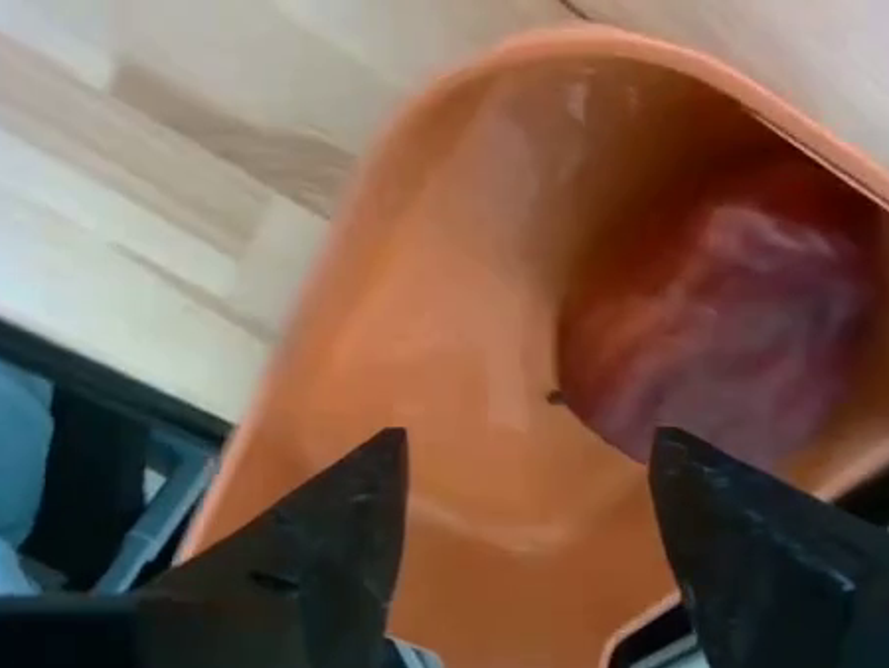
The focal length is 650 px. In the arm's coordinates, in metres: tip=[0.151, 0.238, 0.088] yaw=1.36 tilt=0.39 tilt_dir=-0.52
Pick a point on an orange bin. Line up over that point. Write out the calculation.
Orange bin: at (552, 131)
Going straight down, the gripper lands at: (567, 221)
Error right in the picture ≈ -0.005 m
Error up in the picture ≈ 0.023 m
Picture right, in the arm's axes = (cos(yaw), sin(yaw)) = (cos(1.36), sin(1.36)) = (0.209, 0.978)
Picture up, in the arm's axes = (-sin(yaw), cos(yaw)) = (-0.978, 0.209)
Move = error right × picture right + error up × picture up = -0.005 × (0.209, 0.978) + 0.023 × (-0.978, 0.209) = (-0.024, 0.000) m
New position = tip + move = (0.151, 0.238) + (-0.024, 0.000) = (0.127, 0.238) m
Distance to move = √((-0.024)² + 0.000²) = 0.024 m
Lined up already (within 0.02 m)? 0.024 ≥ 0.02, so no
